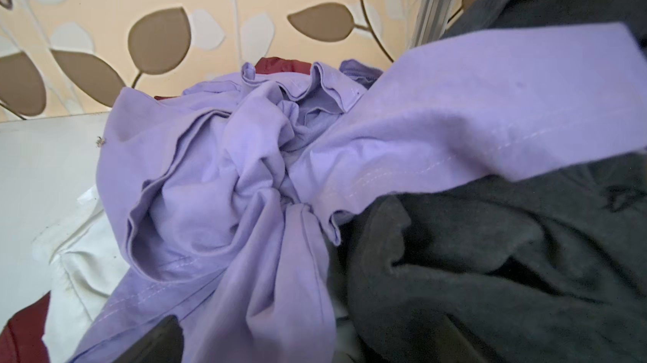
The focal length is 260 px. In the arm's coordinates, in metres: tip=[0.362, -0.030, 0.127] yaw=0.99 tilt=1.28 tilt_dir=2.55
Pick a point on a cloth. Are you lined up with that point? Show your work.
Cloth: at (225, 193)
Spot straight below the gripper: (303, 351)
Offset right in the picture: about -0.050 m
Offset up in the picture: about 0.083 m
Picture right, in the arm's axes = (cos(yaw), sin(yaw)) = (cos(0.99), sin(0.99)) = (0.549, 0.836)
Picture up, in the arm's axes = (-sin(yaw), cos(yaw)) = (-0.836, 0.549)
Move = offset right * picture right + offset up * picture up = -0.050 * (0.549, 0.836) + 0.083 * (-0.836, 0.549) = (-0.097, 0.004) m
Target = tip + move = (0.362, -0.030) + (-0.097, 0.004) = (0.265, -0.026) m
Length of the move = sqrt((-0.097)^2 + 0.004^2) = 0.097 m
Lined up (within 0.02 m)? 0.097 >= 0.02, so no
